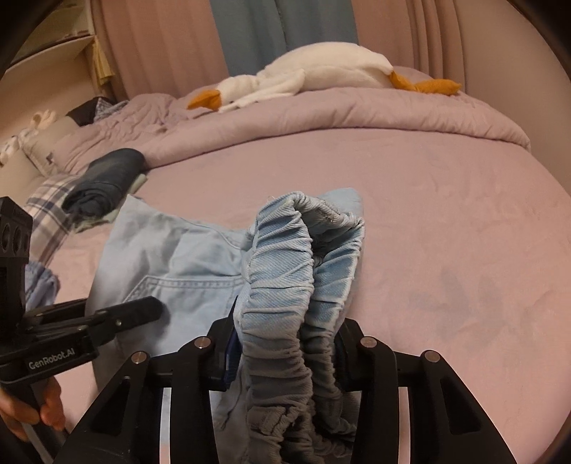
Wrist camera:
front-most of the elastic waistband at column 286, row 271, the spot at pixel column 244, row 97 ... elastic waistband at column 286, row 271
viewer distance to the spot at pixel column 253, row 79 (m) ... 0.643
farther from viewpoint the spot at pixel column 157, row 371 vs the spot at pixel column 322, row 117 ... spot at pixel column 322, row 117
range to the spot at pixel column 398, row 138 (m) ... 0.382
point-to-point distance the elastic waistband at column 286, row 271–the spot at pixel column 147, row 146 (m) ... 0.653
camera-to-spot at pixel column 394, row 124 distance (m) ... 0.407
